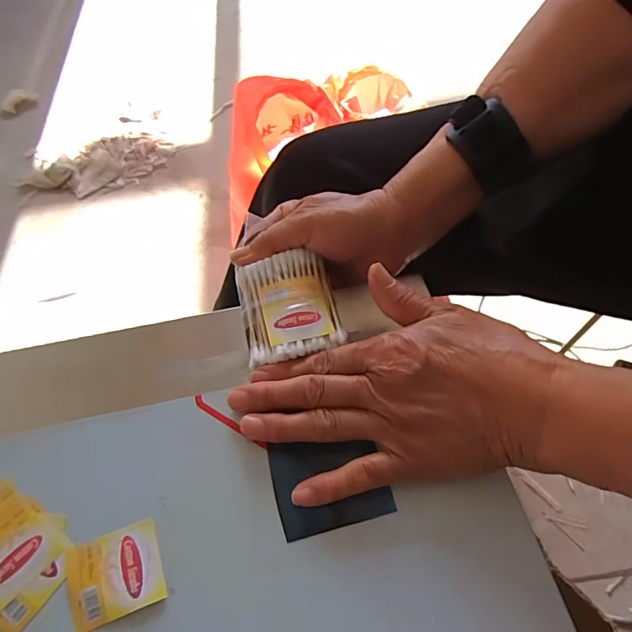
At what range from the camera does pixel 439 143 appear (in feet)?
0.997

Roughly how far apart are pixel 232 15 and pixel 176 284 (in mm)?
918

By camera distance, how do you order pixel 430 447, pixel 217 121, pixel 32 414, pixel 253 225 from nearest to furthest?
pixel 430 447 → pixel 32 414 → pixel 253 225 → pixel 217 121

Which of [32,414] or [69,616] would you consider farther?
[32,414]

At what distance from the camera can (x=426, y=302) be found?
10.78 inches

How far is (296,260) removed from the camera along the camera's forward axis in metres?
0.313

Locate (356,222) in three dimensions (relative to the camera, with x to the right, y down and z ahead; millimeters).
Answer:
(25, -58, 303)

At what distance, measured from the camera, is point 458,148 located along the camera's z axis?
29.6 cm

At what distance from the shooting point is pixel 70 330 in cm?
84.8

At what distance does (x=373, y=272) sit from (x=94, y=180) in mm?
942

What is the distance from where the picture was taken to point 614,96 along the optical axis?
286mm

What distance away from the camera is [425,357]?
251 mm

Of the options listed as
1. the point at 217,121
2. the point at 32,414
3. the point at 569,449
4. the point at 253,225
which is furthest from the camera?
the point at 217,121

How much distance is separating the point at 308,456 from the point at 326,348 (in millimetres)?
63

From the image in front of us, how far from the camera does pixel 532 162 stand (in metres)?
0.288

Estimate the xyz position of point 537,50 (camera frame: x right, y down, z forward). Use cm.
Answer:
(12.8, -15.3, 28.2)

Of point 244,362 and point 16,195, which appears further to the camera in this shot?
point 16,195

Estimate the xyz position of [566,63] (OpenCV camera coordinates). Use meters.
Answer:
(0.141, -0.142, 0.275)

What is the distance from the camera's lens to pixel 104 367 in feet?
0.969

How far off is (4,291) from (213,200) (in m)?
0.423

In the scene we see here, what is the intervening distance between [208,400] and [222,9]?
143.0cm

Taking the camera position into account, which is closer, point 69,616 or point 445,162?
point 69,616

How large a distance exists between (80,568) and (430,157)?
0.299 metres
